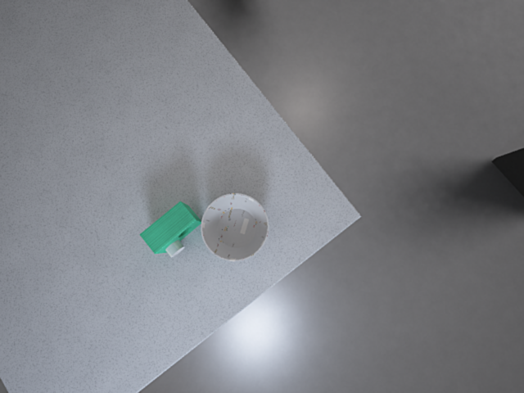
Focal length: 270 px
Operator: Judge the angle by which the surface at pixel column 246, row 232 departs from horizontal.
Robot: Roughly 0°.
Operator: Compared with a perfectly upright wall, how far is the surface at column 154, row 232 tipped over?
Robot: Roughly 90°.
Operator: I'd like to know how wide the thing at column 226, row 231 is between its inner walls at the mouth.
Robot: Roughly 0.10 metres.
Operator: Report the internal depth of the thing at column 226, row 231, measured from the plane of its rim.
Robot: Roughly 0.04 metres.
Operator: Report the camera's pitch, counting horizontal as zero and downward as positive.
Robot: Roughly 80°.
